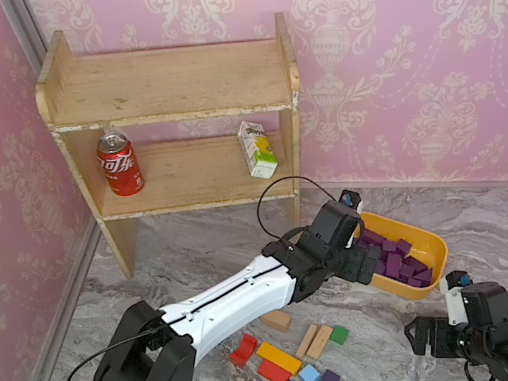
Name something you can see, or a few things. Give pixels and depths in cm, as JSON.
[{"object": "white green juice carton", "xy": [261, 161], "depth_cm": 90.5}, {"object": "wooden two-tier shelf", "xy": [158, 131], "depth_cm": 113.3}, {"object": "red cola can", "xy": [117, 158], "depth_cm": 83.9}]
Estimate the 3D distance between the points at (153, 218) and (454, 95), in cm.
77.5
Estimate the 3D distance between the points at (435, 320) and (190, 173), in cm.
55.8
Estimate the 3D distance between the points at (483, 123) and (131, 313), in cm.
93.8
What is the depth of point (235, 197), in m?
0.92
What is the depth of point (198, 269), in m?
1.07
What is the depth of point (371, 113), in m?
1.09
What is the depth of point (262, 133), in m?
0.97
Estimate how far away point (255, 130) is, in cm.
97.5
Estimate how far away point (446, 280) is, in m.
0.82
